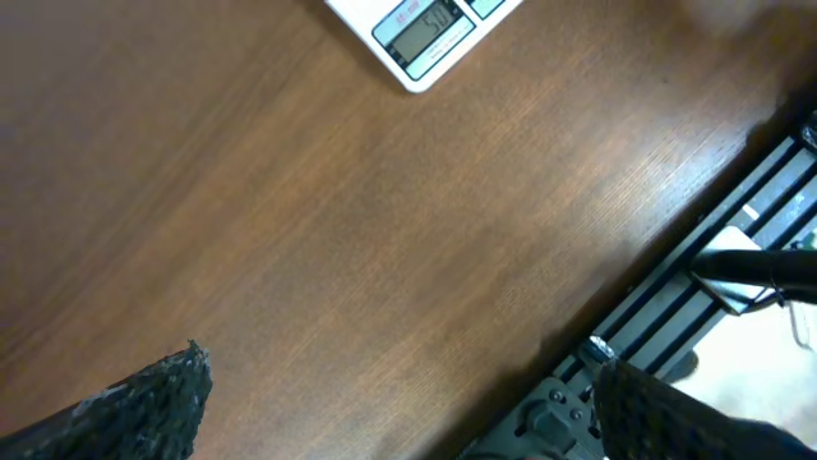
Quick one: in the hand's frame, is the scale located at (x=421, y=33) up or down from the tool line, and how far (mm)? up 68
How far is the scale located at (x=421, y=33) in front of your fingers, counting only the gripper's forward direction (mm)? 301
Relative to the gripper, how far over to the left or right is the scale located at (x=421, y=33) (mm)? right 10
